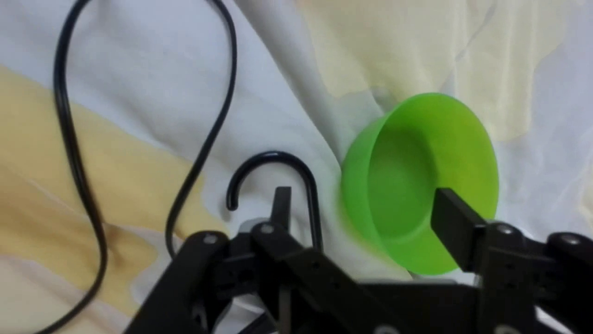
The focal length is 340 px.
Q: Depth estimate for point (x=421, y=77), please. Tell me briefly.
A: About 0.266 m.
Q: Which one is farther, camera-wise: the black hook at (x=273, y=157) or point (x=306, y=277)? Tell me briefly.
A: The black hook at (x=273, y=157) is the farther one.
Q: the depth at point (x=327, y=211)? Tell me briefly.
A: That's 0.230 m.
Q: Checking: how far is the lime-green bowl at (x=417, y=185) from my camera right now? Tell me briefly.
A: Around 0.271 m.
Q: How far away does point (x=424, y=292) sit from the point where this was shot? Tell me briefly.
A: Close to 0.092 m.
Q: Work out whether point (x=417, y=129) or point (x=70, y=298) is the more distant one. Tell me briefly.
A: My answer is point (x=417, y=129).
